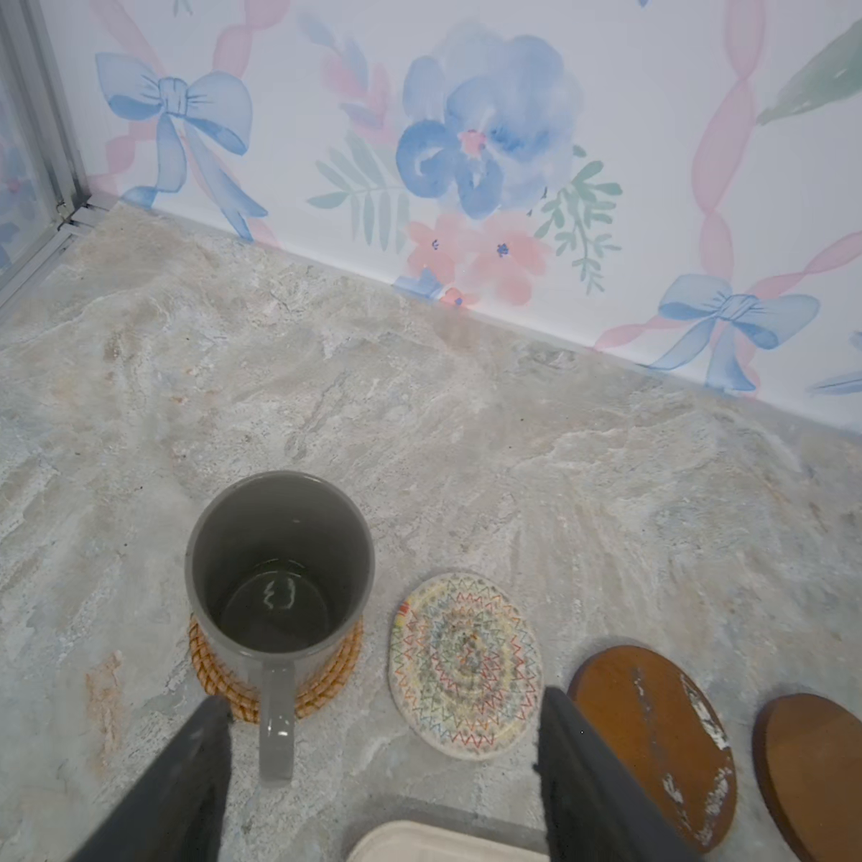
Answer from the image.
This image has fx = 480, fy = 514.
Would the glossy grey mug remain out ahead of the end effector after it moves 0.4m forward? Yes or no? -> no
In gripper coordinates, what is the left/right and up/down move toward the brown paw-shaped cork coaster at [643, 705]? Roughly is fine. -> 0.18m right, 0.20m down
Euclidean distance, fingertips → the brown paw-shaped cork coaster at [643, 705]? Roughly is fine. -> roughly 0.31m
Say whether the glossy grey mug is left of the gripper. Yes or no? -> yes
